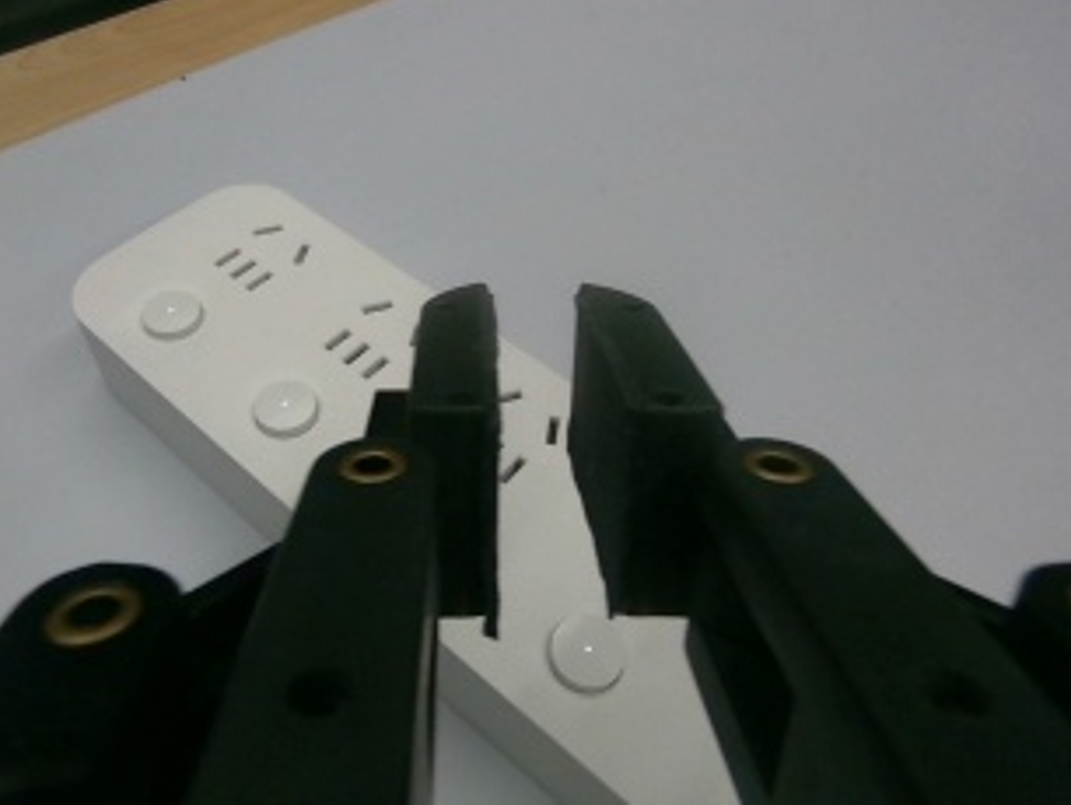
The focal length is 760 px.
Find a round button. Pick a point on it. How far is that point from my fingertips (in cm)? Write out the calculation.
Where the fingertips would meet: at (547, 398), depth ≈ 11.2 cm
Round button: at (586, 649), depth ≈ 14.5 cm
Forward = object depth − fingertip depth = 14.5 − 11.2 = 3.3 cm
Right of the fingertips ≈ 1.0 cm
Down from the fingertips ≈ 4.9 cm
Total distance = √(forward² + right² + down²) = √(3.3² + 1.0² + 4.9²) = 6.0 cm
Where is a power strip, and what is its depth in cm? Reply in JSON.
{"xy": [246, 313], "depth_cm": 19.3}
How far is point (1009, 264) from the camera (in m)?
0.265
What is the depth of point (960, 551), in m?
0.197
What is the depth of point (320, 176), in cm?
27.4
